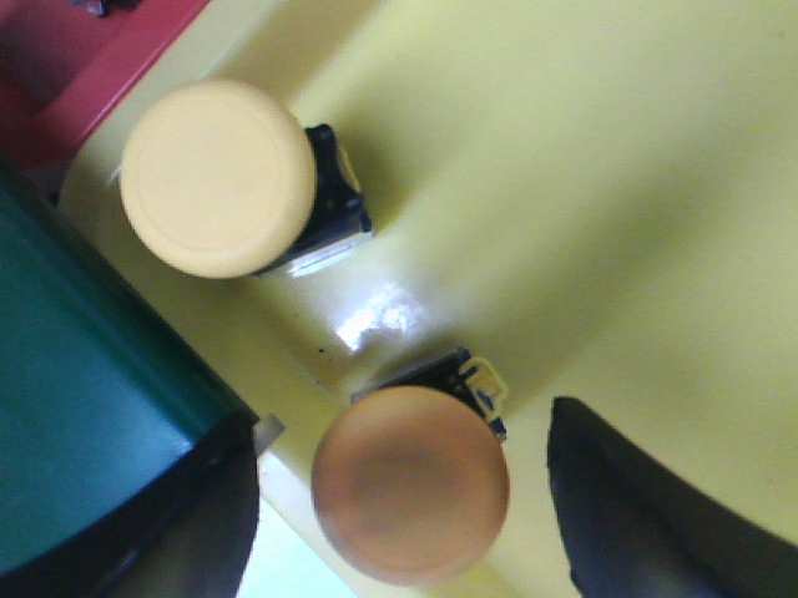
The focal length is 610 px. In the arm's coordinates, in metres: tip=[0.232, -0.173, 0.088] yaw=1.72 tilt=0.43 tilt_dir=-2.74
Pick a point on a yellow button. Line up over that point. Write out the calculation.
Yellow button: pixel (410, 484)
Where the gripper would land: (411, 452)
Gap right in the image ≈ 0.000 m
Gap up in the image ≈ -0.004 m
Image right, in the arm's axes = (cos(yaw), sin(yaw)) = (cos(1.72), sin(1.72)) = (-0.149, 0.989)
Image up, in the arm's axes = (-sin(yaw), cos(yaw)) = (-0.989, -0.149)
Move = gap right × image right + gap up × image up = 0.000 × (-0.149, 0.989) + (-0.004) × (-0.989, -0.149) = (0.004, 0.001) m
Goal = tip + move = (0.232, -0.173) + (0.004, 0.001) = (0.236, -0.172) m
Length of the move = √(0.004² + 0.001²) = 0.004 m
Lined up to begin with (within 0.02 m)? 0.004 < 0.02, so yes
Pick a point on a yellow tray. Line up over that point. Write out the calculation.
Yellow tray: pixel (599, 187)
Where the gripper would land: (411, 452)
Gap right in the image ≈ 0.051 m
Gap up in the image ≈ 0.064 m
Image right, in the arm's axes = (cos(yaw), sin(yaw)) = (cos(1.72), sin(1.72)) = (-0.149, 0.989)
Image up, in the arm's axes = (-sin(yaw), cos(yaw)) = (-0.989, -0.149)
Move = gap right × image right + gap up × image up = 0.051 × (-0.149, 0.989) + 0.064 × (-0.989, -0.149) = (-0.071, 0.041) m
Goal = tip + move = (0.232, -0.173) + (-0.071, 0.041) = (0.161, -0.132) m
Length of the move = √((-0.071)² + 0.041²) = 0.082 m
Lined up to begin with (within 0.02 m)? 0.082 ≥ 0.02, so no
